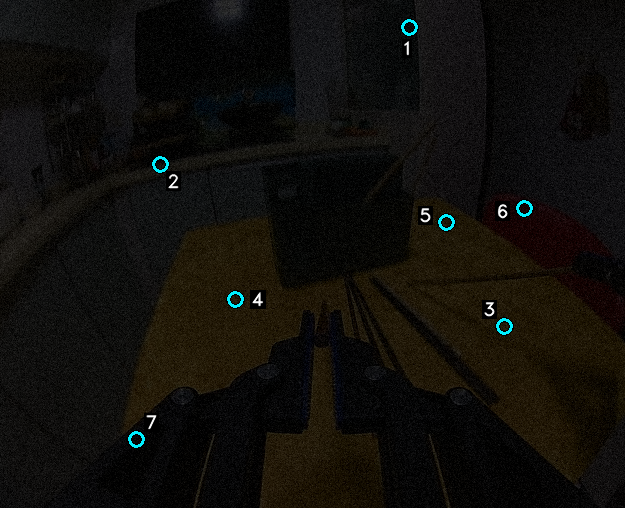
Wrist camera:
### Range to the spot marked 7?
4.3 centimetres.

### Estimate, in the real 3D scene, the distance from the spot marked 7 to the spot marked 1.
112.9 centimetres.

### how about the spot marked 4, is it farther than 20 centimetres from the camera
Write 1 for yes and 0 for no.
1

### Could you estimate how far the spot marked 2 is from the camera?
92.8 centimetres.

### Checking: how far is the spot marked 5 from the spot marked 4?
46.6 centimetres.

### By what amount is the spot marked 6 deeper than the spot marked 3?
40.8 centimetres.

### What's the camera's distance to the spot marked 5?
55.4 centimetres.

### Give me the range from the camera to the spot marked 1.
67.7 centimetres.

